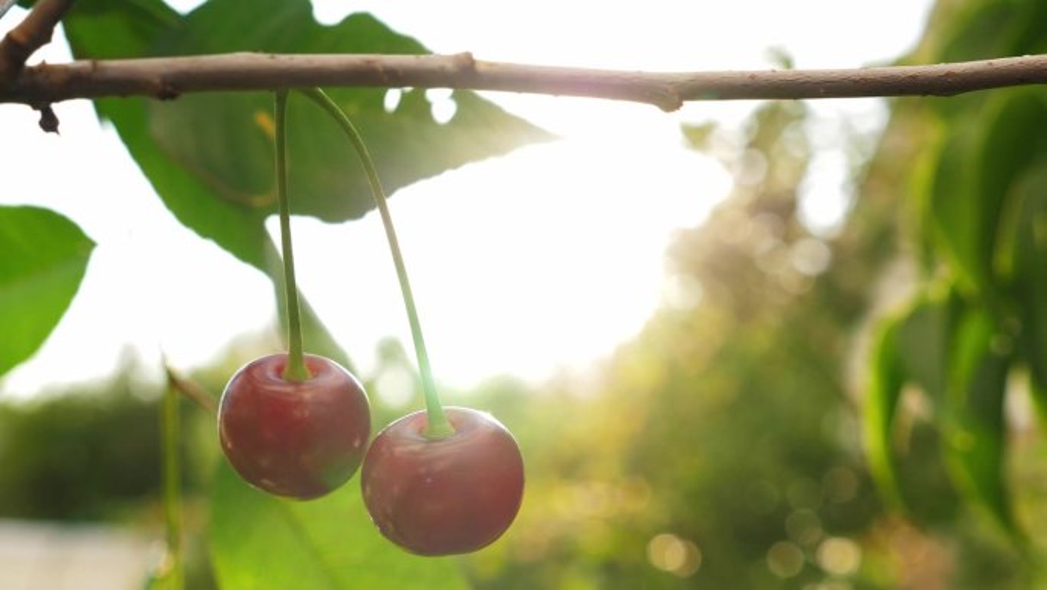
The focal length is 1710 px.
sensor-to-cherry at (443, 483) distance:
23.8 centimetres
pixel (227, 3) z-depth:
27.0 centimetres
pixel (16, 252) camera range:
30.0 centimetres
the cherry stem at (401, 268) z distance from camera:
23.3 centimetres
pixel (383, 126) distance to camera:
28.0 centimetres
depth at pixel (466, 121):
27.5 centimetres
